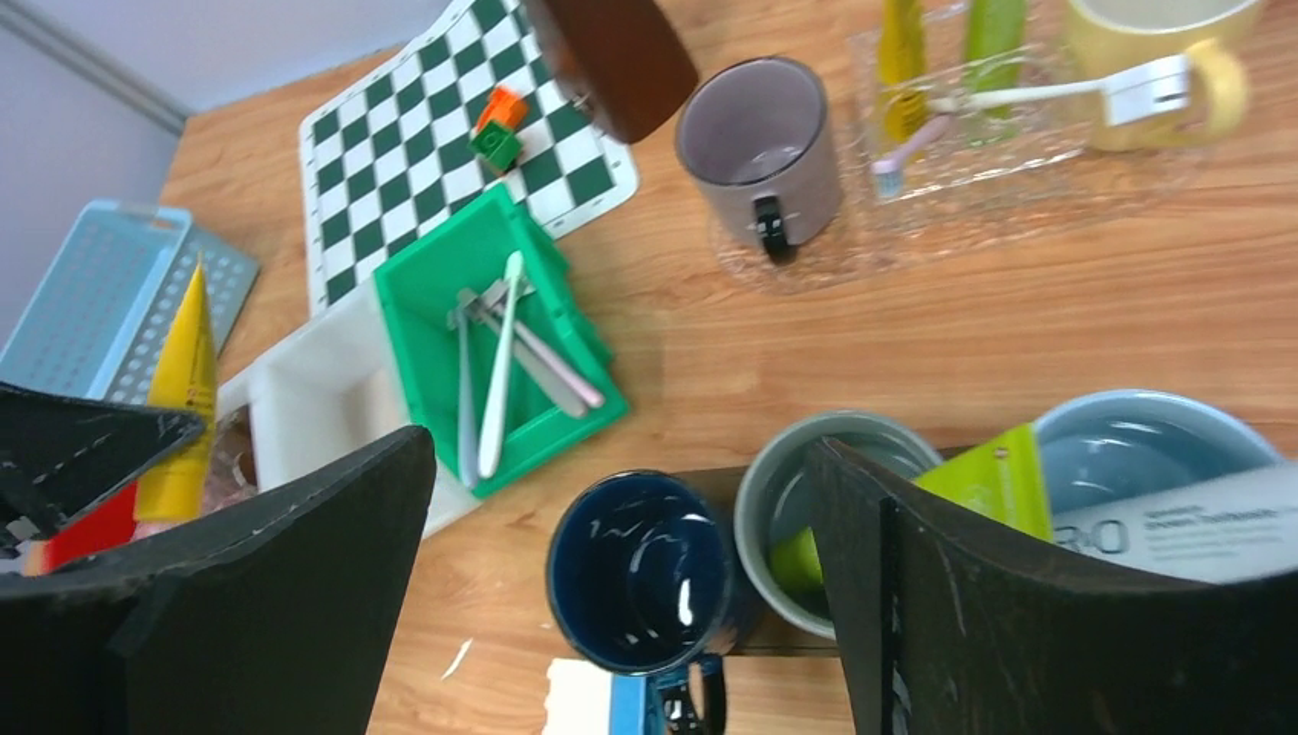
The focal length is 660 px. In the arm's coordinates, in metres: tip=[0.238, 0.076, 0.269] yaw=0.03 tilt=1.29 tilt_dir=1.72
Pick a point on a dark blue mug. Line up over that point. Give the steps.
Dark blue mug: at (646, 582)
Spot straight below the gripper: (785, 541)
Offset right in the picture ≈ -0.080 m
Offset up in the picture ≈ -0.016 m
Picture right, in the arm's axes = (cos(yaw), sin(yaw)) = (cos(0.03), sin(0.03)) = (1.000, 0.030)
Picture up, in the arm's axes = (-sin(yaw), cos(yaw)) = (-0.030, 1.000)
Move = offset right * picture right + offset up * picture up = -0.080 * (1.000, 0.030) + (-0.016) * (-0.030, 1.000) = (-0.080, -0.018) m
New position = tip + move = (0.238, 0.076) + (-0.080, -0.018) = (0.158, 0.058) m
Length of the move = sqrt((-0.080)^2 + (-0.018)^2) = 0.082 m
Lined up to begin with (within 0.02 m)? 0.082 >= 0.02, so no
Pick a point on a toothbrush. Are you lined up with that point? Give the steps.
Toothbrush: at (498, 391)
Spot straight below the gripper: (785, 541)
Offset right in the picture ≈ -0.185 m
Offset up in the picture ≈ 0.108 m
Picture right, in the arm's axes = (cos(yaw), sin(yaw)) = (cos(0.03), sin(0.03)) = (1.000, 0.030)
Picture up, in the arm's axes = (-sin(yaw), cos(yaw)) = (-0.030, 1.000)
Move = offset right * picture right + offset up * picture up = -0.185 * (1.000, 0.030) + 0.108 * (-0.030, 1.000) = (-0.188, 0.102) m
New position = tip + move = (0.238, 0.076) + (-0.188, 0.102) = (0.050, 0.178) m
Length of the move = sqrt((-0.188)^2 + 0.102^2) = 0.214 m
Lined up (within 0.02 m)? 0.214 >= 0.02, so no
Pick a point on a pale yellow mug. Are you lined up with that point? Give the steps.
Pale yellow mug: at (1119, 31)
Spot straight below the gripper: (785, 541)
Offset right in the picture ≈ 0.176 m
Offset up in the picture ≈ 0.210 m
Picture right, in the arm's axes = (cos(yaw), sin(yaw)) = (cos(0.03), sin(0.03)) = (1.000, 0.030)
Picture up, in the arm's axes = (-sin(yaw), cos(yaw)) = (-0.030, 1.000)
Move = offset right * picture right + offset up * picture up = 0.176 * (1.000, 0.030) + 0.210 * (-0.030, 1.000) = (0.170, 0.215) m
New position = tip + move = (0.238, 0.076) + (0.170, 0.215) = (0.408, 0.291) m
Length of the move = sqrt(0.170^2 + 0.215^2) = 0.274 m
Lined up (within 0.02 m)? 0.274 >= 0.02, so no
